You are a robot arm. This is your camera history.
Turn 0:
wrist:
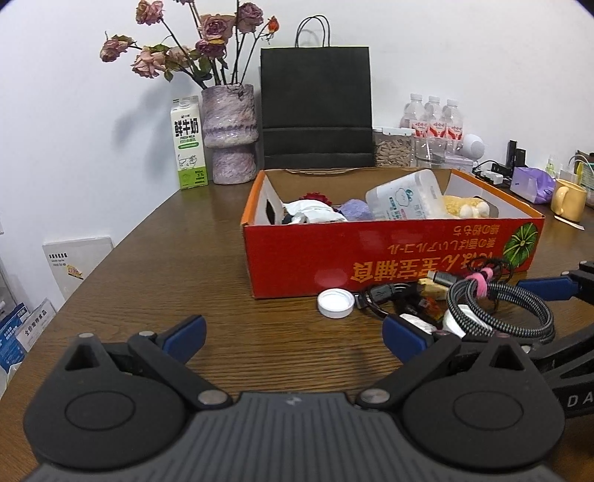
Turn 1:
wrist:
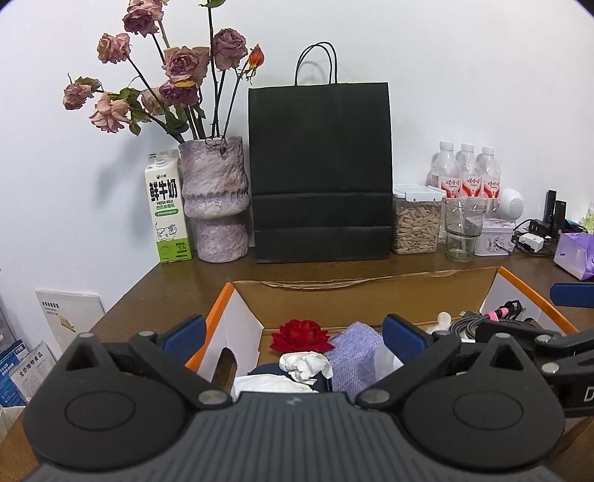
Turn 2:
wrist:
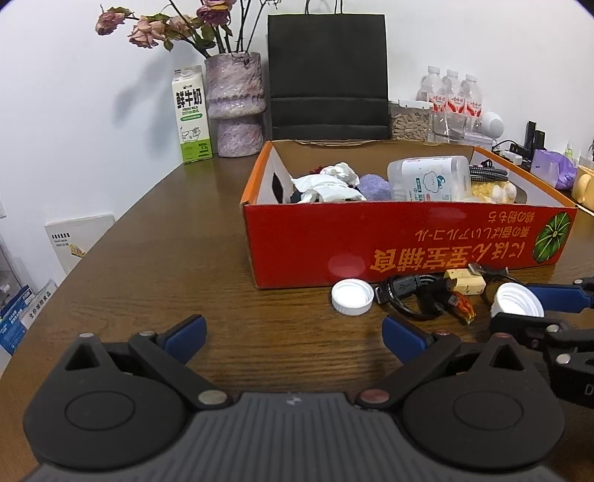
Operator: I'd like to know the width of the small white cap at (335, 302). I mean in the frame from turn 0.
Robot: 3.1 cm
